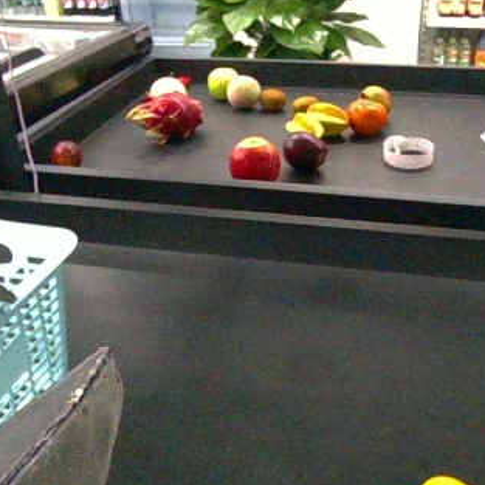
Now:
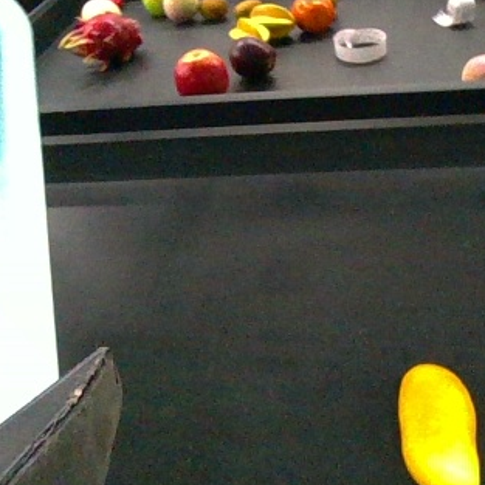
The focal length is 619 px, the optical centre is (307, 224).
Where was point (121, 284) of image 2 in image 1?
[153, 351]
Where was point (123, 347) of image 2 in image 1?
[144, 415]
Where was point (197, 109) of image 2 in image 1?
[247, 192]
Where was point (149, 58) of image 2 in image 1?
[207, 138]
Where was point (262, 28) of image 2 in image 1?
[317, 125]
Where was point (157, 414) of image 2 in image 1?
out of view
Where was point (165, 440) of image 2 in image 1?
out of view
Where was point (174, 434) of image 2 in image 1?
out of view
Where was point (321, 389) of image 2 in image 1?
out of view
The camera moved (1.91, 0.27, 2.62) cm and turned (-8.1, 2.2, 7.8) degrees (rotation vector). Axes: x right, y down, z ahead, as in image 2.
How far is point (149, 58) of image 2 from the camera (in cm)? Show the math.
Match in image 1: (207, 138)
Lens distortion: small
With the camera's turn undone = (207, 138) rotated by (8.1, -2.2, -7.8) degrees = (162, 62)
Shift in x = 162 - 149 = 13 px
Pixels from centre = 162 - 307 = -145 px
Depth = (focal length · move right - pixels from centre · move ahead) / shift = (619 · 1.91 - (-145) · 2.62) / 13 = (1182.29 - (-379.9)) / 13 = 1562.19 / 13 = 120.2 cm
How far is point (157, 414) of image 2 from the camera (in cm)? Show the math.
Match in image 1: out of view, so can't triangulate
Depth by eye ≈ 58.2 cm
